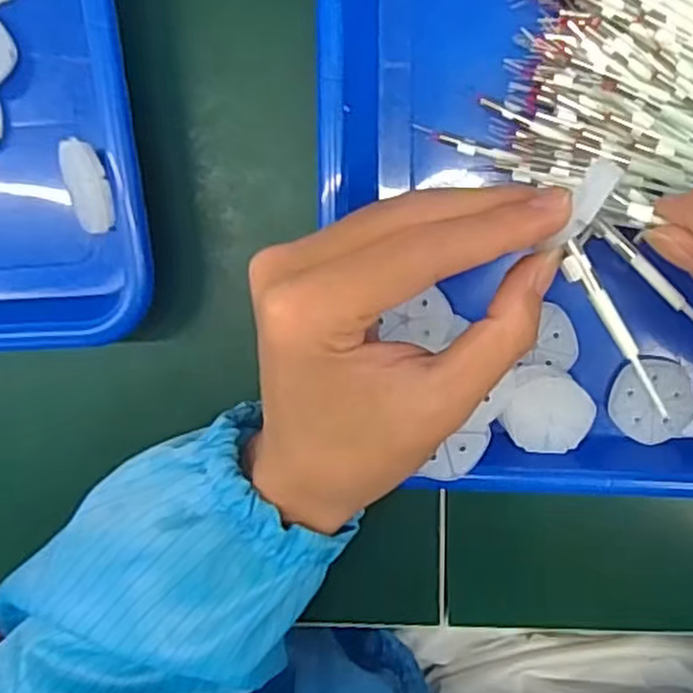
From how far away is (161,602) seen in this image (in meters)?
0.277

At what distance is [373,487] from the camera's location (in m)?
0.255

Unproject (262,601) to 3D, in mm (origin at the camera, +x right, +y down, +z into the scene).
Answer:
(-23, 89, 273)

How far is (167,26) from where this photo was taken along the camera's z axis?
1.109ft

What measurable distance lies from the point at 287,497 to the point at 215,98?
7.14 inches

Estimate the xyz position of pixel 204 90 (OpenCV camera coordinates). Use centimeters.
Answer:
(-5.4, -11.2, 34.2)

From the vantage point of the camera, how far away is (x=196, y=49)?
0.340 meters

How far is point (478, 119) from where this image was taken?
304mm

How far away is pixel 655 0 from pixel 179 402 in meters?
0.269

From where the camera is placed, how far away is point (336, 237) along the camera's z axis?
230mm

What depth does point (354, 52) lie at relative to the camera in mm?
301

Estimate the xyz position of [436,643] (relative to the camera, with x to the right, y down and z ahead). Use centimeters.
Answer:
(5.8, 17.0, 42.5)

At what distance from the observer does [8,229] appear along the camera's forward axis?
1.210 ft

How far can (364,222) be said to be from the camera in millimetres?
230
